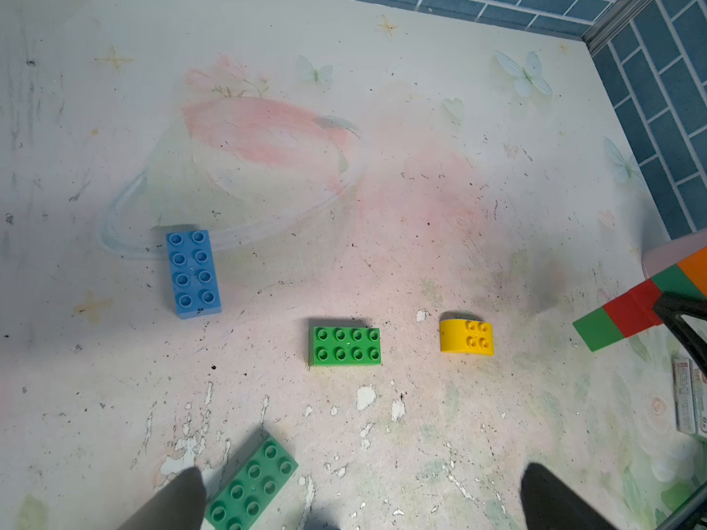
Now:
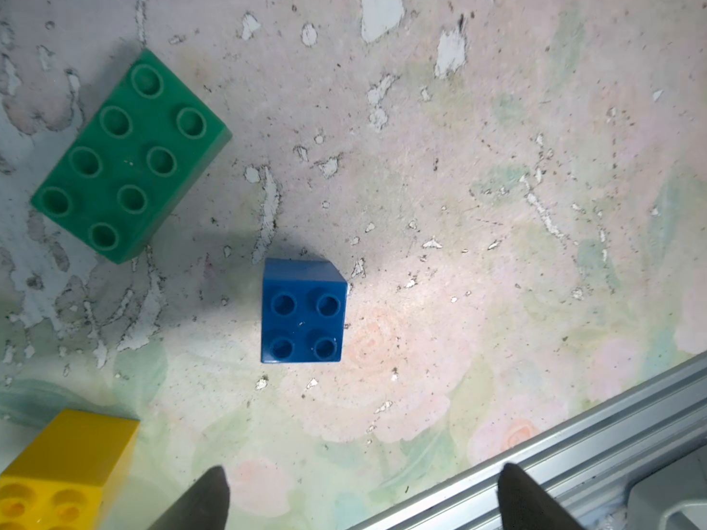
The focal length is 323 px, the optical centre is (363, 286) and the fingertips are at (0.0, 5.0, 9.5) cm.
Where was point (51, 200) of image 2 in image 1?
[217, 514]
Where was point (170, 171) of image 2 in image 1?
[273, 492]
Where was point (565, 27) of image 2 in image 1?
[449, 392]
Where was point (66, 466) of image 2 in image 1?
out of view
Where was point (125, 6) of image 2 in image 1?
[257, 409]
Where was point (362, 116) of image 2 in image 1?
[357, 444]
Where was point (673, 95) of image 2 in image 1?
[512, 414]
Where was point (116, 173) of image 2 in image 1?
[247, 495]
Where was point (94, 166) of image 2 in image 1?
[240, 494]
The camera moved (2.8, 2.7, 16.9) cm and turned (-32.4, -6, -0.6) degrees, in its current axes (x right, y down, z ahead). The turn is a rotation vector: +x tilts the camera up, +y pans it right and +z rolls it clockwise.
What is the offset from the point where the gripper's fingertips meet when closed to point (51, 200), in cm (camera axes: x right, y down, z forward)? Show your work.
Same point in image 1: (217, 514)
Lens distortion: small
Corrected for the turn = (217, 514) rotated by (32.4, 6, 0.6) degrees = (277, 297)
Parallax in x = 277 - 51 = 226 px
Pixels from centre = 277 - 363 = -86 px
Depth = (focal length · move right - pixels from centre · move ahead) / parallax = (323 · 2.8 - (-86) · 16.9) / 226 = (904.4 - (-1453.4)) / 226 = 2357.8 / 226 = 10.4 cm
Right of the camera ≈ -10.0 cm
Down from the camera ≈ -2.6 cm
From the fingertips = (right, down, depth) - fingertips = (-10.0, -2.6, 10.4) - (0.0, 5.0, 9.5) = (-10.0, -7.6, 0.9) cm
Between the fingers? no
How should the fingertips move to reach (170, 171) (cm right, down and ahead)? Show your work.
Same point in image 1: (273, 492)
Lens distortion: small
Corrected for the turn = (273, 492) rotated by (32.4, 6, 0.6) degrees = (319, 284)
Parallax in x = 319 - 170 = 149 px
Pixels from centre = 319 - 363 = -44 px
Depth = (focal length · move right - pixels from centre · move ahead) / parallax = (323 · 2.8 - (-44) · 16.9) / 149 = (904.4 - (-743.6)) / 149 = 1648 / 149 = 11.1 cm
Right of the camera ≈ -6.6 cm
Down from the camera ≈ -3.7 cm
From the fingertips = (right, down, depth) - fingertips = (-6.6, -3.7, 11.1) - (0.0, 5.0, 9.5) = (-6.6, -8.7, 1.6) cm
Between the fingers? no
